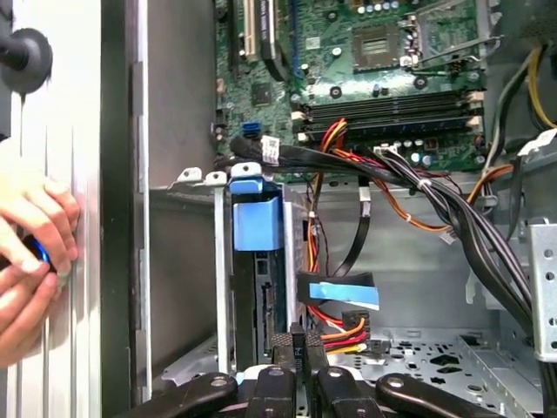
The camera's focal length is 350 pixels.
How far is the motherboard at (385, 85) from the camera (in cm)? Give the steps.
Real size ~ 24.2 cm
Endpoints: (217, 85), (481, 85)
Size in the image = 481 - 217 = 264 px
Distance = focal length * real size / size in the image = 350 * 24.2 / 264 = 32.1 cm
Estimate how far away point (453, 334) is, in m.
0.304
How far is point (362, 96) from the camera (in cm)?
31.8
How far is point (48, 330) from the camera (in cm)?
41.0
